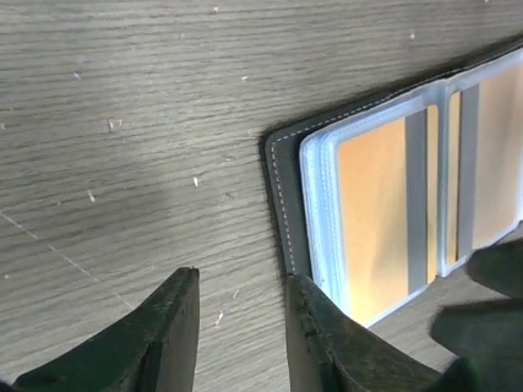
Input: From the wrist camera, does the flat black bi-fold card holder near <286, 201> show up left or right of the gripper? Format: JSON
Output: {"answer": "right"}
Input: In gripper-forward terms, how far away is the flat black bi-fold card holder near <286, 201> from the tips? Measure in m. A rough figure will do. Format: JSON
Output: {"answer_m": 0.05}
